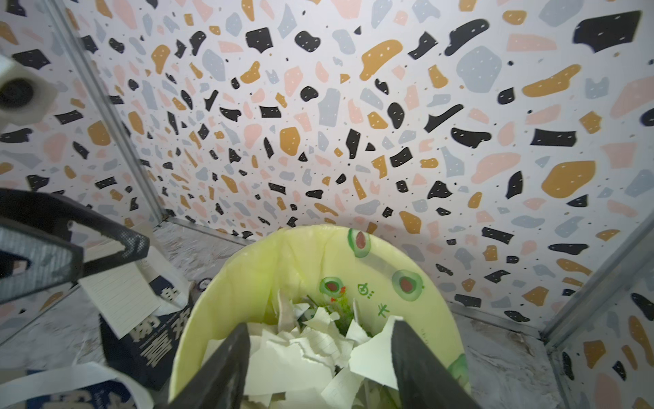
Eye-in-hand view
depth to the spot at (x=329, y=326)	33.3 centimetres.
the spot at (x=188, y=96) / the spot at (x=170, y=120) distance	11.1 centimetres.
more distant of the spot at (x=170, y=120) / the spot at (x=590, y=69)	The spot at (x=170, y=120).
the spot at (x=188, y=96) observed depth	55.9 centimetres.
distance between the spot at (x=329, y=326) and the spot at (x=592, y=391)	51.0 centimetres.
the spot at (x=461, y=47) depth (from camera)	33.4 centimetres.
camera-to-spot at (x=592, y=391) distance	41.5 centimetres.
